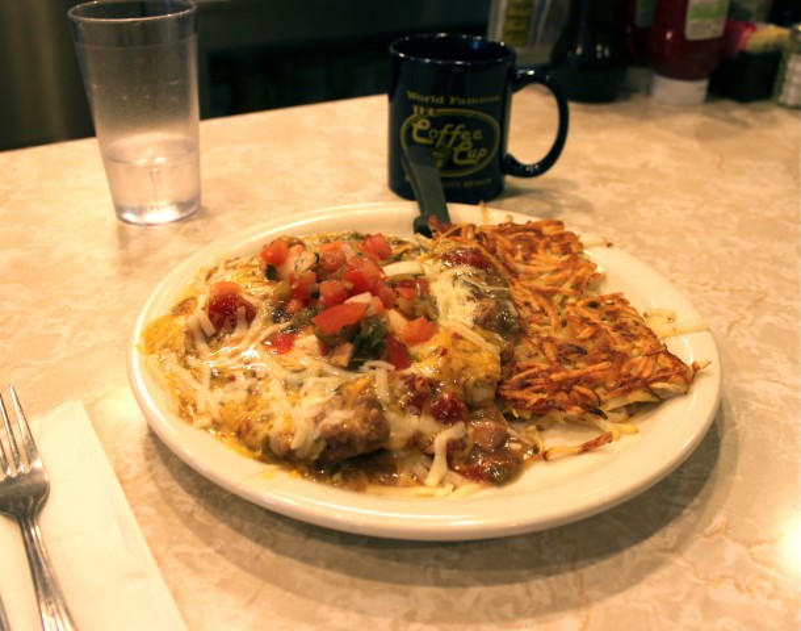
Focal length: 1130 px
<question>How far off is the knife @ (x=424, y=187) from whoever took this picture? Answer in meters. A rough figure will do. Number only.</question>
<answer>0.70</answer>
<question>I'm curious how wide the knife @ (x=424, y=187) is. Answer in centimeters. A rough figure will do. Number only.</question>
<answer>2</answer>
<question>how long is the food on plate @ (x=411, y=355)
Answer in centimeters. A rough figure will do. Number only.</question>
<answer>26</answer>
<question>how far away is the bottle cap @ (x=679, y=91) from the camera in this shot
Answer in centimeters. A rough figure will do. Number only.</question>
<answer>102</answer>
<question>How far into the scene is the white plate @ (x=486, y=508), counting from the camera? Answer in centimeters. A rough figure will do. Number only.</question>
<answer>46</answer>
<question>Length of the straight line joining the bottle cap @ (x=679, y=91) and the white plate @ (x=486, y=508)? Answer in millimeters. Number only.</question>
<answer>665</answer>
